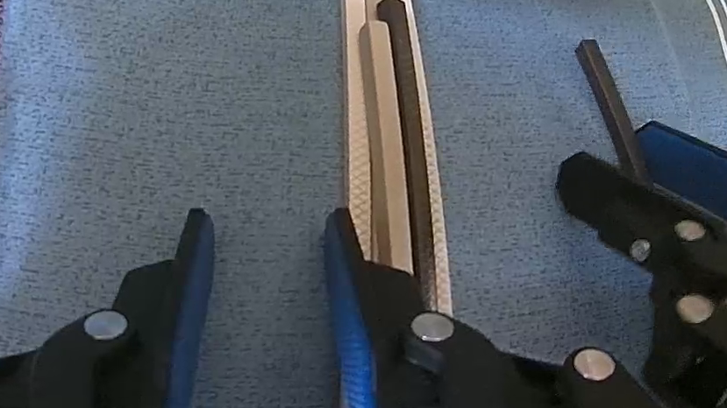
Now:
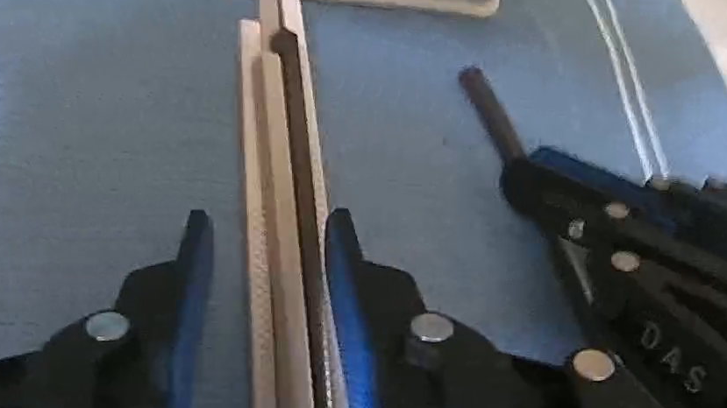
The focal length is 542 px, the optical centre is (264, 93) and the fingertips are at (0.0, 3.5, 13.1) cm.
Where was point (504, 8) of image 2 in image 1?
out of view
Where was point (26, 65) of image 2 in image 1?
[119, 36]
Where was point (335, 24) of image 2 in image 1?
out of view
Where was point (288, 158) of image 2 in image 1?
[397, 132]
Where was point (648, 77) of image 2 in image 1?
out of view
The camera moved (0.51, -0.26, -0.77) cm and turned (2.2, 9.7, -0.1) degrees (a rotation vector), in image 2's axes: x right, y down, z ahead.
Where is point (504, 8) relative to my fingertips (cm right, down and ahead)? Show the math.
Match in image 1: out of view, so can't triangulate
Depth by eye ≈ 21.7 cm
Right of the camera ≈ 10.4 cm
Down from the camera ≈ -3.7 cm
From the fingertips = (right, down, depth) - fingertips = (10.4, -3.7, 21.7) - (0.0, 3.5, 13.1) = (10.4, -7.2, 8.6) cm
Between the fingers? no
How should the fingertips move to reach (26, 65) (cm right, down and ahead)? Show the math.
Match in image 1: (119, 36)
Lens distortion: large, but it mostly cancels out here
Corrected for the turn = (119, 36) rotated by (-2.2, -9.7, 0.1) degrees = (16, 54)
Disparity in y = 54 - 65 = -11 px
Pixels from centre = 54 - 93 = -39 px
Depth = (focal length × move down - pixels from centre × move ahead) / disparity = (542 × (-0.26) - (-39) × (-0.77)) / (-11) = (-140.92 - 30.03) / (-11) = -170.95 / (-11) = 15.5 cm
Right of the camera ≈ -7.3 cm
Down from the camera ≈ -0.9 cm
From the fingertips = (right, down, depth) - fingertips = (-7.3, -0.9, 15.5) - (0.0, 3.5, 13.1) = (-7.3, -4.4, 2.4) cm
Between the fingers? no
